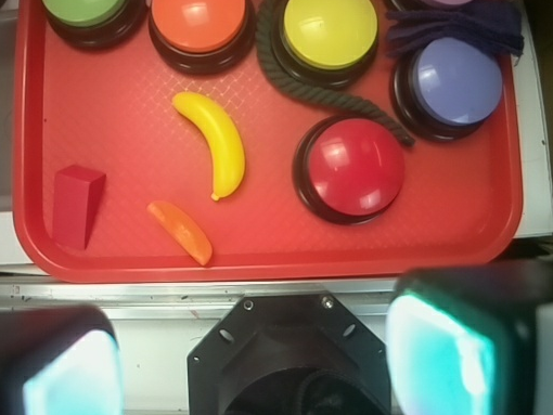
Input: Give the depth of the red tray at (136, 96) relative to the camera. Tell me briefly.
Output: Maybe 28.2 cm.
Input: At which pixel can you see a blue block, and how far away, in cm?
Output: I can't spot any blue block.
